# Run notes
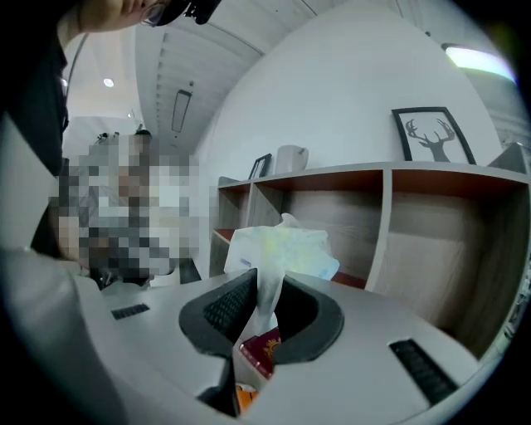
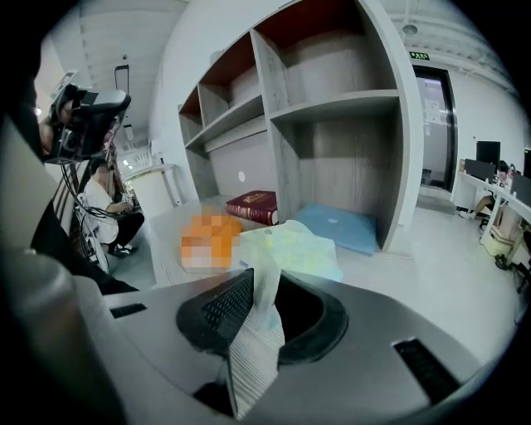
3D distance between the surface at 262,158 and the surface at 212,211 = 12 in
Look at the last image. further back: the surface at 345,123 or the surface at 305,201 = the surface at 305,201
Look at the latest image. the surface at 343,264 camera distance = 8 in
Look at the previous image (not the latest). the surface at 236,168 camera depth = 30 in
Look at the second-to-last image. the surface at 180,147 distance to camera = 125 in
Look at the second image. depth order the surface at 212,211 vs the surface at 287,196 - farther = the surface at 212,211
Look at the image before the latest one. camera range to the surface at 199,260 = 50 in
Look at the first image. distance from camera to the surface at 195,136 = 106 in
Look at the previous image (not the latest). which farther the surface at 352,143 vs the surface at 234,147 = the surface at 234,147
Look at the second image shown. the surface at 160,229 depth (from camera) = 17 in
